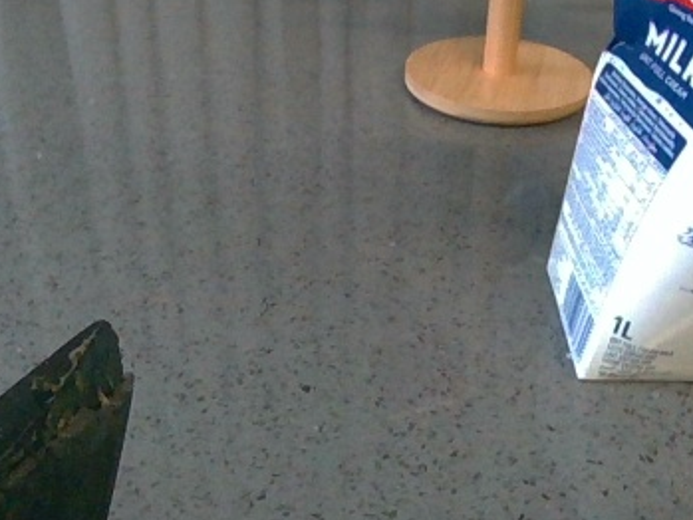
### Left or right of the gripper: the wooden stand at [495, 80]?
The wooden stand at [495, 80] is positioned to the gripper's right.

### How far does the arm still need to advance before the fingertips are even with the carton at [672, 253]?
The axial distance from the jaws to the carton at [672, 253] is 13.3 cm.

### sideways offset the carton at [672, 253] vs gripper
To line the gripper up with the carton at [672, 253], it needs to move 9.0 cm to the right.

